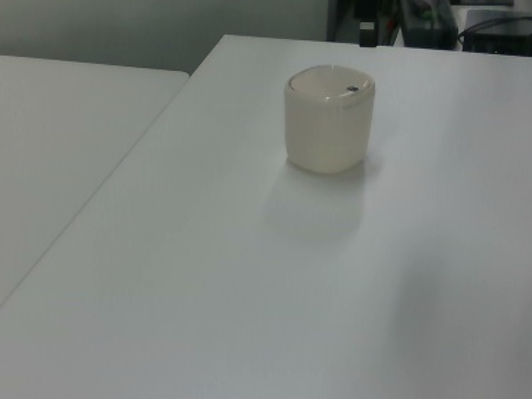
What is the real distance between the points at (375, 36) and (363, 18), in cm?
4.3
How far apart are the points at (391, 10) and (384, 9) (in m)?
0.009
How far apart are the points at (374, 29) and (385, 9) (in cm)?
9.4
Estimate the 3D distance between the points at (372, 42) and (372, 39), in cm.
0.4
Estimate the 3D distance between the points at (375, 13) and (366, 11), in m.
0.014
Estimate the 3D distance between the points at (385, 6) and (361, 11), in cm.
11.6
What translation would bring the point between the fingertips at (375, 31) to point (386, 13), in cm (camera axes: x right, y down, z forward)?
2.0, -3.0, 2.4
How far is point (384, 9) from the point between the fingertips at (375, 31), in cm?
4.4
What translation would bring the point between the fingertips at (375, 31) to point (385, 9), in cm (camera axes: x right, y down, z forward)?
1.8, -3.4, 2.1
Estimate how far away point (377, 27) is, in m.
1.010
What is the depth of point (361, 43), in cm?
102.4
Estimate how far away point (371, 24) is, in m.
1.003
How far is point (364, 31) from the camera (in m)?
1.012
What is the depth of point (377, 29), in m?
1.013
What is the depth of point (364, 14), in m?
0.983
